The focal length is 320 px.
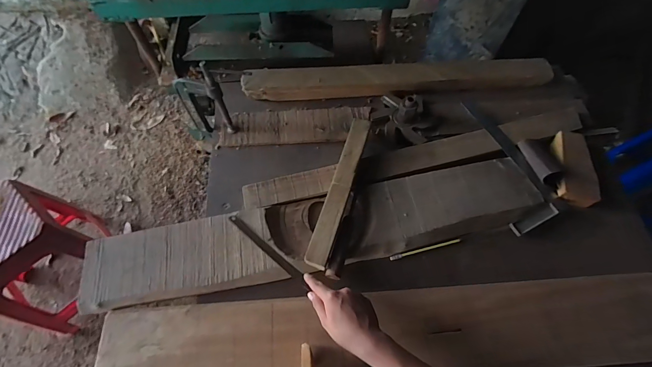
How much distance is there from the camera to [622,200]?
683 millimetres

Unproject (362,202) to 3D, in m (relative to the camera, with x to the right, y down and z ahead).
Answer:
(0.071, 0.036, 0.626)

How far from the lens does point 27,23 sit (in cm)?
177.1

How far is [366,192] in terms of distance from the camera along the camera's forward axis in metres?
0.63

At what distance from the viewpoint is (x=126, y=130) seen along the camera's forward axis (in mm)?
1697

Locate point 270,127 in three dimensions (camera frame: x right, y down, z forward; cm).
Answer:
(-12.4, -12.4, 72.1)

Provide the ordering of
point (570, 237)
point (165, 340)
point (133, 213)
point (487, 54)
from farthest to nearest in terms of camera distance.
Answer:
point (133, 213), point (487, 54), point (570, 237), point (165, 340)

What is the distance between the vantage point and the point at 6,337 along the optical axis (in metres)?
1.25

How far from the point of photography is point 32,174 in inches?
61.83

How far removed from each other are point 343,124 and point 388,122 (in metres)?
0.10

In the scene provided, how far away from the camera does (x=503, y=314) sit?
1.734 ft

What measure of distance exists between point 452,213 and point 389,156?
0.546 feet

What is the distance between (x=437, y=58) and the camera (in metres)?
1.56

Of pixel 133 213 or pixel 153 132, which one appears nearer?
pixel 133 213

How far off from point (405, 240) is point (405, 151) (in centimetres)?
19.3

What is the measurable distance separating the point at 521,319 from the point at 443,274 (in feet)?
0.44

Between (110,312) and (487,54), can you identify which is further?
(487,54)

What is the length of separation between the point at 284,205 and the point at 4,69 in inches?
81.31

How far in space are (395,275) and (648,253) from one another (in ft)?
1.67

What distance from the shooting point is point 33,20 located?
178.2 cm

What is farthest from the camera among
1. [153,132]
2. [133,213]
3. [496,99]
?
[153,132]

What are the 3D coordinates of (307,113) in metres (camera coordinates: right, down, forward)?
(-0.041, -0.159, 0.736)

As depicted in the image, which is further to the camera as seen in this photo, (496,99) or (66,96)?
(66,96)
